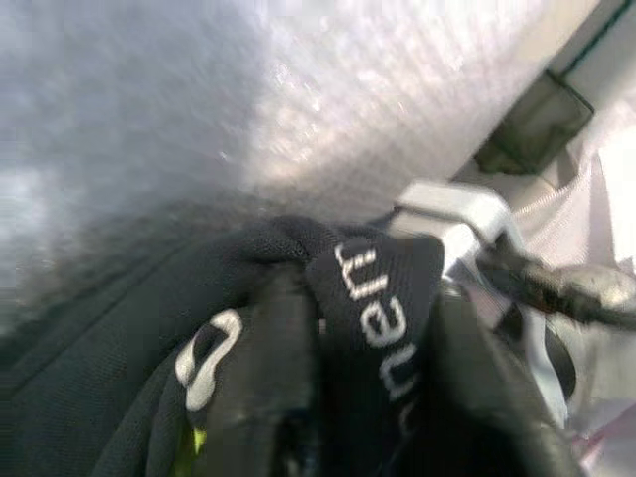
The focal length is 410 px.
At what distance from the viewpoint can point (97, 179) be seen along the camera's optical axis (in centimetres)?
9.7

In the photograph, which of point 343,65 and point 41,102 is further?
point 343,65

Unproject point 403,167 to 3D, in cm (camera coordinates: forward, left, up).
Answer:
(19.1, -3.9, 3.3)

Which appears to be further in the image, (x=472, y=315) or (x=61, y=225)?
(x=61, y=225)

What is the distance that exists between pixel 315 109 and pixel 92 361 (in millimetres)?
91

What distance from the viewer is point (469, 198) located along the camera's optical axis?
12.1cm

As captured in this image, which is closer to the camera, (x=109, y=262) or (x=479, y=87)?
(x=109, y=262)

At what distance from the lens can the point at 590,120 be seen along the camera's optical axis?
40.4cm

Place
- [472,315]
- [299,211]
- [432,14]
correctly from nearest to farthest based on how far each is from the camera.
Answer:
1. [472,315]
2. [432,14]
3. [299,211]

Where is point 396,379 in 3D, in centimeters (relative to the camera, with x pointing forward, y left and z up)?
(6.4, -1.2, -2.3)

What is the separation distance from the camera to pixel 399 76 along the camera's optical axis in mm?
133

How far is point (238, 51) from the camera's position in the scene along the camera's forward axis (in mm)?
92

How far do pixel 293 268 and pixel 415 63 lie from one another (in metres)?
0.086

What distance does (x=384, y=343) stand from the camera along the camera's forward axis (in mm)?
64

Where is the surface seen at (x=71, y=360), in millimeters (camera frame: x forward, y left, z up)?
(100, 62, -31)

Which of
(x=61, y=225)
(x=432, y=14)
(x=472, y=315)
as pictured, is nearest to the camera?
(x=472, y=315)

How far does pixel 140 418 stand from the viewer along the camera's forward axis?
0.090 metres

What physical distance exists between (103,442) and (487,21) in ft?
0.563

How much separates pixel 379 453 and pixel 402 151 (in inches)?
5.41

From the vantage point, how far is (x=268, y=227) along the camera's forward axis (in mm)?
100

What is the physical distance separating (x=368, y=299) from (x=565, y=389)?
0.137m

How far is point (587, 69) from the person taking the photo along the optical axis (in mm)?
396

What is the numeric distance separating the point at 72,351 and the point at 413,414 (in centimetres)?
8.6
